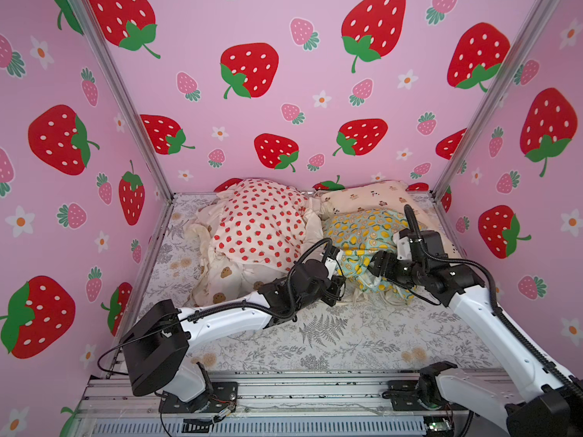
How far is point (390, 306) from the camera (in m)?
0.918
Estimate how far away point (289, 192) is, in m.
1.081
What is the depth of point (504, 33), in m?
0.809
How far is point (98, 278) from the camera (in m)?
0.821
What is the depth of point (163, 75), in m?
0.892
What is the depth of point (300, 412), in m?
0.738
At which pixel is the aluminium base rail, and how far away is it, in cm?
(269, 405), 75.0 cm
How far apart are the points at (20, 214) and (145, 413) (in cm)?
56.4
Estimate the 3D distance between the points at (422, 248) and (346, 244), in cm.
25.9
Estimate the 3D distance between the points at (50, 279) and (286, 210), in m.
0.662
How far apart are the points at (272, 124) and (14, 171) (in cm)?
72.5
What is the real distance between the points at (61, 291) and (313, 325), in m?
0.679
